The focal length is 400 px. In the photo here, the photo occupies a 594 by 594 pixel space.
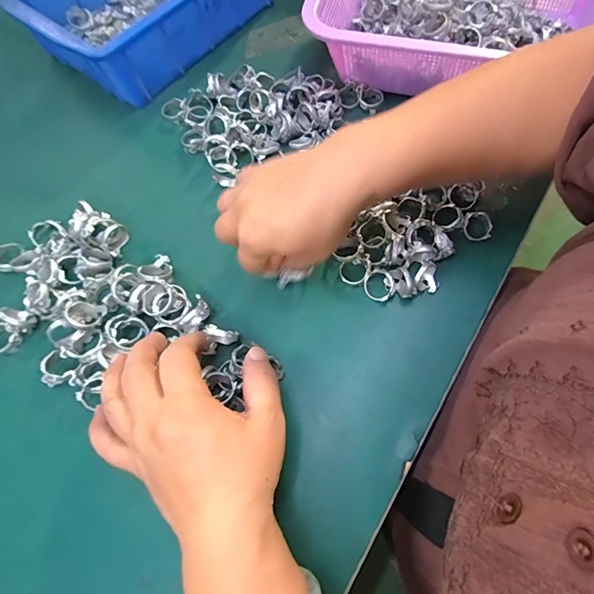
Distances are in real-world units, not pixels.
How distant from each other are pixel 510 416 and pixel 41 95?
1.766ft

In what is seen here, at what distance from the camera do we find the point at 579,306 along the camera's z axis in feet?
0.59

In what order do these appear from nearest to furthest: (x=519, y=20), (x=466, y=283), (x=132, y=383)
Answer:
(x=132, y=383) → (x=466, y=283) → (x=519, y=20)

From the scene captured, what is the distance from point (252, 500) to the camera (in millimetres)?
226

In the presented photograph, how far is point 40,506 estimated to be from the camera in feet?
1.01

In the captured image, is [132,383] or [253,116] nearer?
[132,383]

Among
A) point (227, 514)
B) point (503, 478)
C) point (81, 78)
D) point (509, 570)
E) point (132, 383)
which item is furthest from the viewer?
point (81, 78)

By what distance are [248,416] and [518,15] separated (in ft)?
1.42

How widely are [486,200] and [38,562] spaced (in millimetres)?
422

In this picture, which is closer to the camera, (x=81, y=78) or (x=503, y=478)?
(x=503, y=478)

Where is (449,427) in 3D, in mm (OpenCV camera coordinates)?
(119, 99, 297)

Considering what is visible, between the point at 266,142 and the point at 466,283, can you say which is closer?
the point at 466,283

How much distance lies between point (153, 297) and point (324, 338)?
13.5cm

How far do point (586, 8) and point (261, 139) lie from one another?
1.265 feet

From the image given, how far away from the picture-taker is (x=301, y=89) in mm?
384

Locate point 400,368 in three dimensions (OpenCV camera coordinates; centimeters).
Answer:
(8.0, 5.3, 29.6)

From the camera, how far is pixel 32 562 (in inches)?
11.59

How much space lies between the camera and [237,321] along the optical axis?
0.33 metres

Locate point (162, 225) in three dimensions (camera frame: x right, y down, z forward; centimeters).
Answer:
(-11.7, -6.7, 37.6)

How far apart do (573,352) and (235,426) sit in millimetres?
181

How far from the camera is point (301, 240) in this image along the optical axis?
0.818 feet

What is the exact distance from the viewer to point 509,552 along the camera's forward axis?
165 mm

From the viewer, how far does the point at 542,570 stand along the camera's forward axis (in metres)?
0.15
